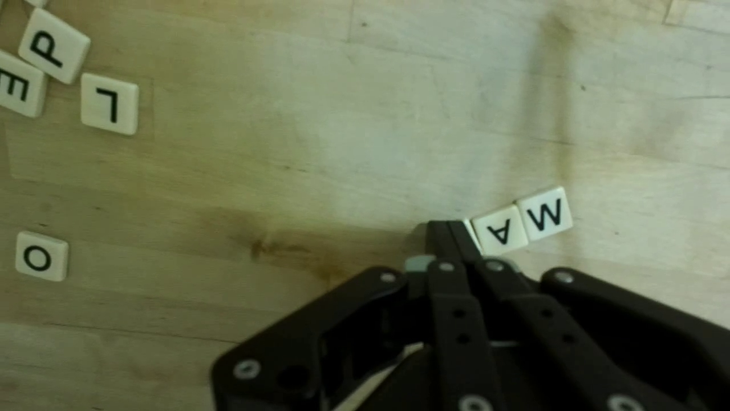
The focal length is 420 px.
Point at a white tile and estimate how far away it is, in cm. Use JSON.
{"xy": [54, 44], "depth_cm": 14.6}
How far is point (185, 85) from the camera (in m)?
0.155
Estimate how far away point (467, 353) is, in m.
0.083
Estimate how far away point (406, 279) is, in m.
0.121
